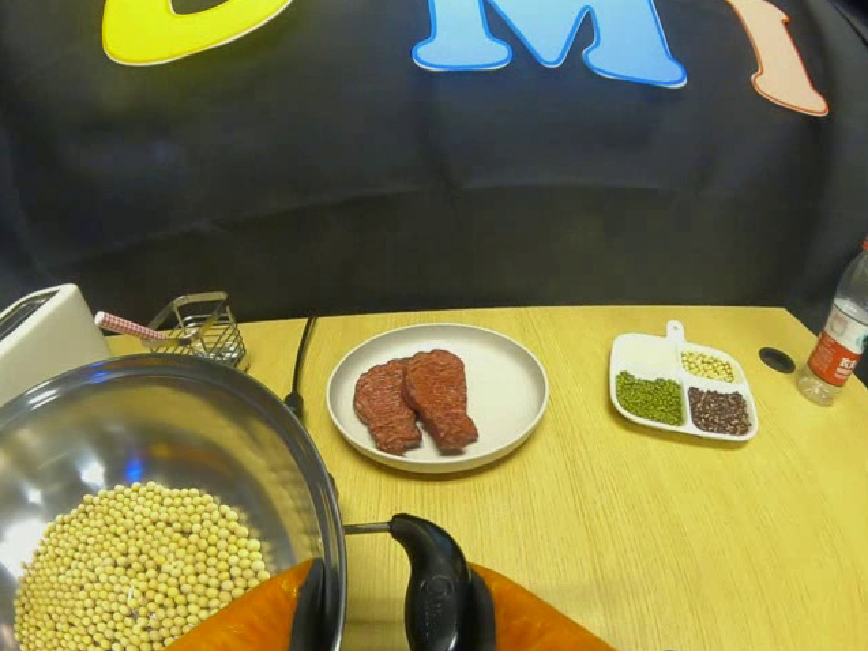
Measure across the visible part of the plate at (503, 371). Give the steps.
True span ~ 21.0 cm
Edge pixels: (327, 398), (547, 398)
Span in pixels = 547 - 327 = 220 px
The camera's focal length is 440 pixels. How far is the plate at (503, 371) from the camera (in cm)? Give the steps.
Distance from the camera = focal length * true span / span in pixels = 440 * 21.0 / 220 = 42.0 cm
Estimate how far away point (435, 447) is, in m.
0.382
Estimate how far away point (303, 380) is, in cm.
48.2
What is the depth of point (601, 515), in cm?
30.0
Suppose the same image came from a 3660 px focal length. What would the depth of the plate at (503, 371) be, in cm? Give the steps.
Distance from the camera = focal length * true span / span in pixels = 3660 * 21.0 / 220 = 349.4 cm
